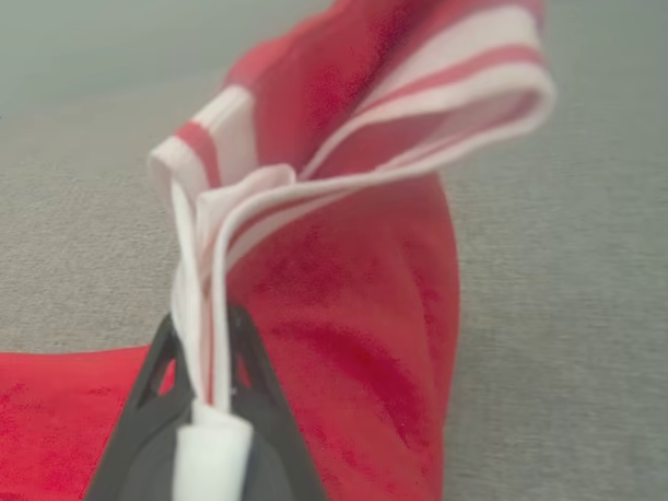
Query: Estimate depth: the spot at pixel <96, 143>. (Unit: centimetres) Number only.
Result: 35.8
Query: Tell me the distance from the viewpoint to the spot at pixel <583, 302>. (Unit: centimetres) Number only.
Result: 20.1
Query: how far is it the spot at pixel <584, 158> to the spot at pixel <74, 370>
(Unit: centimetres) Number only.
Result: 22.1
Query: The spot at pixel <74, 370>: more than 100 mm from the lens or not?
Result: yep
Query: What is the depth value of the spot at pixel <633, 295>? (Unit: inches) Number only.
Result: 7.9
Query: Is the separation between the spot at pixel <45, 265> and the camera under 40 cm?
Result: yep
